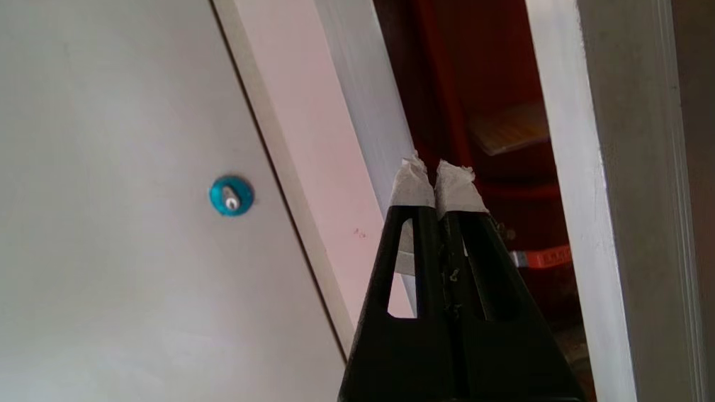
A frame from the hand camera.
Q1. How much distance separates the camera from the spot at (94, 219)?
A1. 57.5 cm

Q2. Camera-to-spot at (179, 124) range?
A2. 54.5 cm

Q3. How far does the spot at (124, 281) sit from the spot at (166, 116)?
A3. 21.7 cm

Q4. From where the camera is, is the spot at (8, 373) the more distant one compared to the spot at (227, 23)? Return a boolean.
A4. true

Q5. How far away does the spot at (124, 281) sit from the point where this was shot?
A5. 59.2 cm

Q6. what is distance of the spot at (183, 29) to the camera
A6. 51.9 cm

Q7. Compute the norm of the vector from the spot at (183, 29) to the spot at (8, 373).
A7. 50.0 cm

